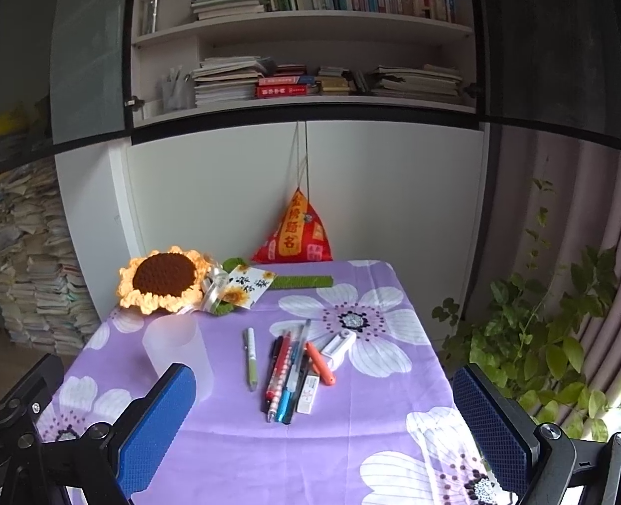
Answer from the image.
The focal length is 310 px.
Q1. Give me the range from the camera to the point at <153, 498>.
A1. 21.0 centimetres.

Q2. what is distance of the point at <559, 299> to the camera
A2. 54.1 centimetres.

Q3. Who's closer to the camera, the point at <383, 23> or the point at <93, 315>?
A3. The point at <383, 23>.

Q4. Give me the range from the camera to the point at <342, 195>.
A4. 83.9 centimetres.

Q5. Pick the nearer of the point at <148, 338> and the point at <145, 56>.
A5. The point at <148, 338>.

Q6. Give the 3D distance separating the point at <342, 195> and the point at <148, 338>.
A6. 64.1 centimetres.

